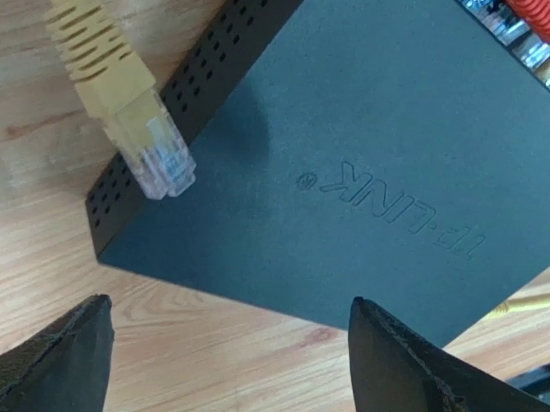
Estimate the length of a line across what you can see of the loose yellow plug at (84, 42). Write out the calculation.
Actual size ~ 1.4 cm
Opposite edges: (60, 58), (117, 21)
Size in pixels = sqrt((117 - 60)**2 + (58 - 21)**2) = 68 px
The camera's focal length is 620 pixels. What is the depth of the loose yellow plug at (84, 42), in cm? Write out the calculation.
Distance = focal length * actual size / size in pixels = 620 * 1.4 / 68 = 12.8 cm
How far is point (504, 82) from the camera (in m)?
0.156
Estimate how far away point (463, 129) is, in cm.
16.4
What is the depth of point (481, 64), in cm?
15.0
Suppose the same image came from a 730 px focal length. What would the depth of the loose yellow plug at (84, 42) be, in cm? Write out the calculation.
Distance = focal length * actual size / size in pixels = 730 * 1.4 / 68 = 15.0 cm
